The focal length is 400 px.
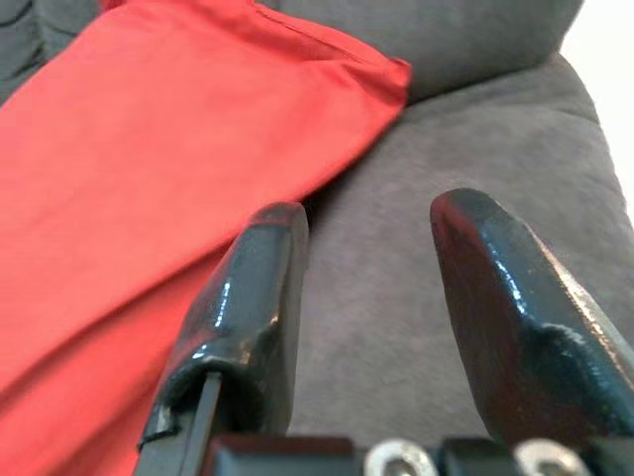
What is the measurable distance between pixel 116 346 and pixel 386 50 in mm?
358

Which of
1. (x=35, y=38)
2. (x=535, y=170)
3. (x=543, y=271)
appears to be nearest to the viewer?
(x=543, y=271)

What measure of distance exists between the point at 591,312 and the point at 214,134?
0.325 meters

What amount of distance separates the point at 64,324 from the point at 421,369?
20.4 centimetres

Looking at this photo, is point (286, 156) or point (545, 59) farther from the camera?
point (545, 59)

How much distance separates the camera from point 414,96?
1.387 feet

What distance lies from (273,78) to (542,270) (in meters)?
0.367

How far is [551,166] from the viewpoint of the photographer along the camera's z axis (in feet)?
0.985

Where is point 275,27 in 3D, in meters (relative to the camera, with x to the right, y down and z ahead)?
(-0.043, -0.210, 0.403)

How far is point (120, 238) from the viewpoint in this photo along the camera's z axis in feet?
0.892

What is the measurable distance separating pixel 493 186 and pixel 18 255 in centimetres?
33.6

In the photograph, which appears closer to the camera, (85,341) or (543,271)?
(543,271)

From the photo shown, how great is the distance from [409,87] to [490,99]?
0.082 m

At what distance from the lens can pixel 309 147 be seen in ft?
1.113

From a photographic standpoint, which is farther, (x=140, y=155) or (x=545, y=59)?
(x=545, y=59)

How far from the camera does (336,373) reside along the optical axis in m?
0.231

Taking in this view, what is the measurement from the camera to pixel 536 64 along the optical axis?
1.332ft

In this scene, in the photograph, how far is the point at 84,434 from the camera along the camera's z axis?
0.216m

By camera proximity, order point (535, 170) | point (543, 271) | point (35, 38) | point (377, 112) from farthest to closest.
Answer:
point (35, 38)
point (377, 112)
point (535, 170)
point (543, 271)

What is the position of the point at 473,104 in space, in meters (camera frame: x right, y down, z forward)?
(0.155, -0.128, 0.395)

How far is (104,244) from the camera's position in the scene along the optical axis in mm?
268

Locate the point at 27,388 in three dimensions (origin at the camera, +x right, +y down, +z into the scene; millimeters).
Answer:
(-155, 83, 211)

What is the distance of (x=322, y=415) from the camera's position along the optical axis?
21.7 centimetres
